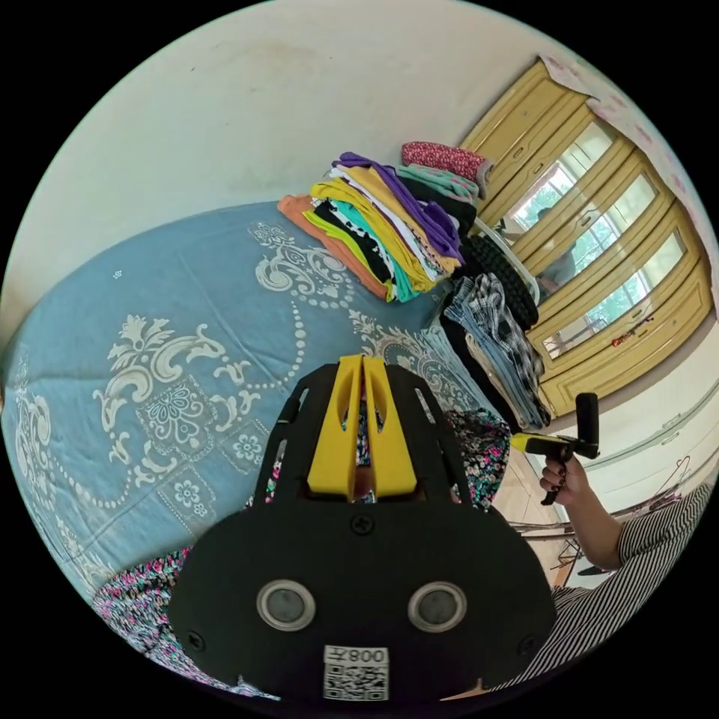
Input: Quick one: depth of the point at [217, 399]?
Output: The camera is 27.7 centimetres from the point at [217, 399].
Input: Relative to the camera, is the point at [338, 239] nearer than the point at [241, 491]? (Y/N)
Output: N.
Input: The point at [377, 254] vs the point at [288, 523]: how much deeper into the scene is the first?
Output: About 43.5 centimetres.
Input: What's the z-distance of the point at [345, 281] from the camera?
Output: I'd estimate 51.7 centimetres.
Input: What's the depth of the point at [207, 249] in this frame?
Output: That's 36.6 centimetres.
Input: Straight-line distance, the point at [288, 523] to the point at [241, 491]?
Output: It's about 27.8 centimetres.
